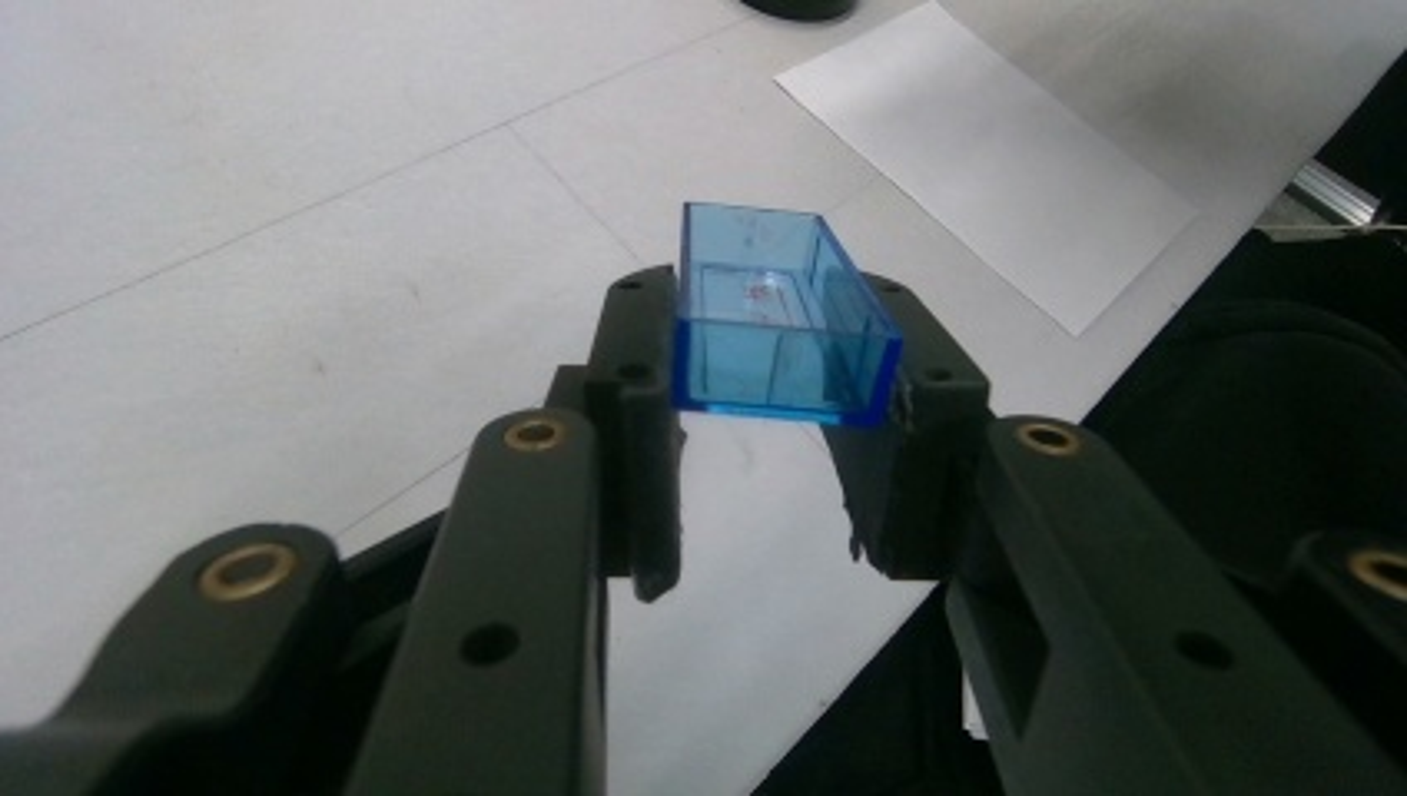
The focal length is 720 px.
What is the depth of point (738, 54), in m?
0.284
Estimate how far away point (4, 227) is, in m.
0.190
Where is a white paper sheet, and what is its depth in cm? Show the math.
Pixel: (1036, 190)
Edges: (856, 41), (1136, 274)
Apparent span = sqrt((1136 - 856)**2 + (274 - 41)**2) = 364 px
Actual span ~ 14.7 cm
Distance = focal length * actual span / apparent span = 720 * 14.7 / 364 = 29.1 cm
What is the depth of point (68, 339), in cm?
17.9
